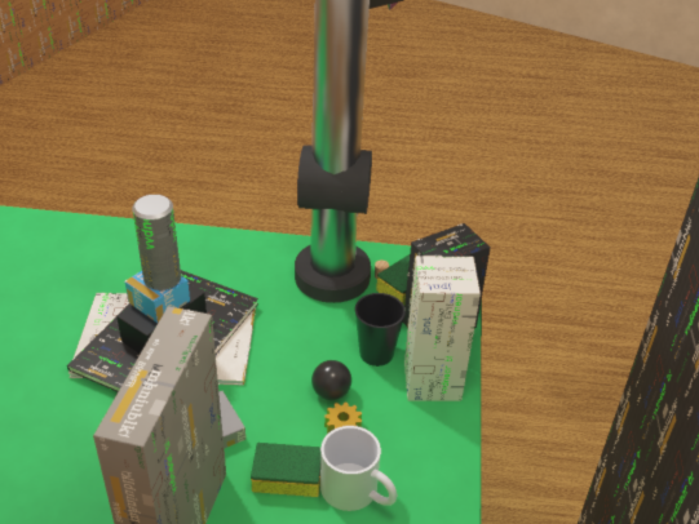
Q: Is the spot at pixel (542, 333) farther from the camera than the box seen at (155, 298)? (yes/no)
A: Yes
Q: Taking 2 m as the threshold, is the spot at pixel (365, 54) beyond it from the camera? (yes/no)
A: No
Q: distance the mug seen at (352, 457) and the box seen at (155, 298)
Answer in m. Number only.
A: 0.35
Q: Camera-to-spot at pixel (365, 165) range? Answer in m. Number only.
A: 1.29
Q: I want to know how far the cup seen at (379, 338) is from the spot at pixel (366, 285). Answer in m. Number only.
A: 0.18
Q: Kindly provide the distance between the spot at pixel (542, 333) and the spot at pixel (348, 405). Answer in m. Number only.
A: 1.50
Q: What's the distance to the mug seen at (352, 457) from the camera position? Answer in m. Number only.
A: 1.17
